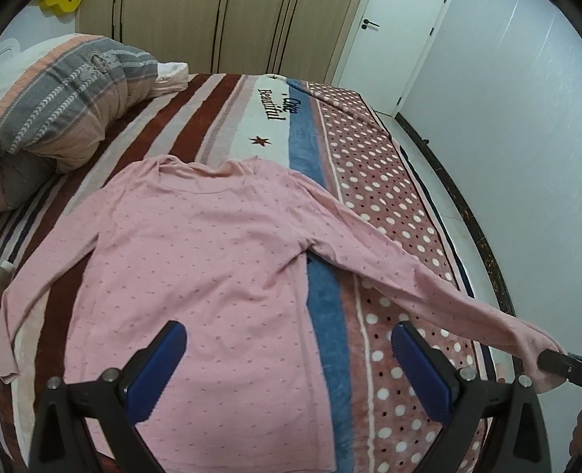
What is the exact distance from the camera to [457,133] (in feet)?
5.049

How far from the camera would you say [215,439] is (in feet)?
0.661

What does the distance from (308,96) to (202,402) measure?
0.985 metres

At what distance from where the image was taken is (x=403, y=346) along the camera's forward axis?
9.6 cm

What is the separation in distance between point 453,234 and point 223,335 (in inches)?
64.30

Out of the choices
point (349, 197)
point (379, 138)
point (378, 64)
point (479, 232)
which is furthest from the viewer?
point (378, 64)

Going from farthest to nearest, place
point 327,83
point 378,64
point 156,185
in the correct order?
point 378,64, point 327,83, point 156,185

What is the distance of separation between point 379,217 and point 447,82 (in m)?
2.161

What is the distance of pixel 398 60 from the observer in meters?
1.854

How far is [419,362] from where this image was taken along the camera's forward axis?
3.11 inches

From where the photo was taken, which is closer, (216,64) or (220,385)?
(220,385)

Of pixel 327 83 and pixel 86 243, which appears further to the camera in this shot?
pixel 327 83

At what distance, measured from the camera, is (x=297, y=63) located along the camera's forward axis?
58.69 inches

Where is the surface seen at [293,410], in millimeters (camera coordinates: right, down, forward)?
(4, 213, 241)

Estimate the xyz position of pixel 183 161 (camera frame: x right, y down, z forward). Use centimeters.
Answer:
(-23.9, -17.2, 48.8)

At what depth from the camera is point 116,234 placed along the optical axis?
0.321m

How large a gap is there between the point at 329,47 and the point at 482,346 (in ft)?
6.381

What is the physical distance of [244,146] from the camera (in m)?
0.553

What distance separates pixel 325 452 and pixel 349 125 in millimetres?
850

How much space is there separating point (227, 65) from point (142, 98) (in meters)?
1.148

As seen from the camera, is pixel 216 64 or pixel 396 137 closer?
pixel 216 64

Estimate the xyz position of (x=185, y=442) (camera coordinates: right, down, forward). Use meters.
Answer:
(-0.127, 0.242, 0.189)

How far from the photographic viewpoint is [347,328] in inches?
12.86
